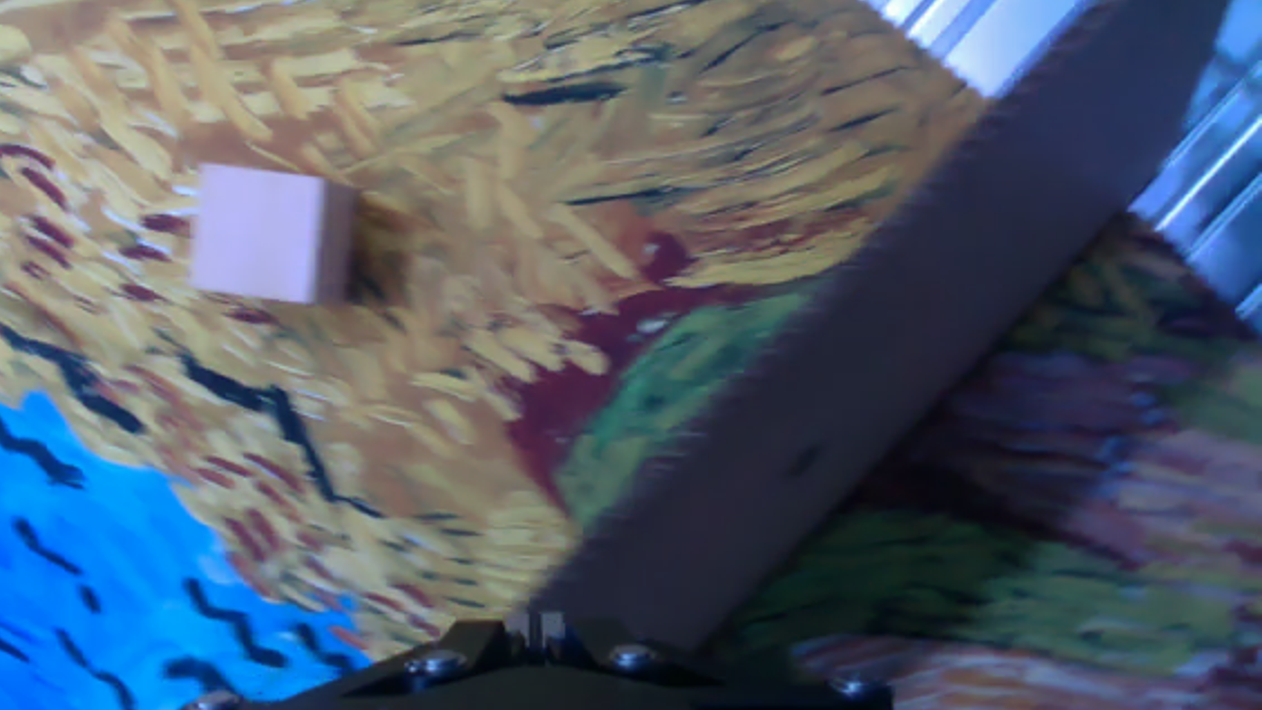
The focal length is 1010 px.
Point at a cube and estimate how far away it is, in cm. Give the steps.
Location: (275, 217)
Opposite edges: (197, 226), (350, 245)
Size in the image = √((350 - 197)² + (245 - 226)²) = 154 px
Actual size ≈ 7.5 cm
Depth = focal length × actual size / size in the image = 1010 × 7.5 / 154 = 49.2 cm
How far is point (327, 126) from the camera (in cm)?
52.8
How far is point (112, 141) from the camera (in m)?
0.54
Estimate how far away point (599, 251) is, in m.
0.52
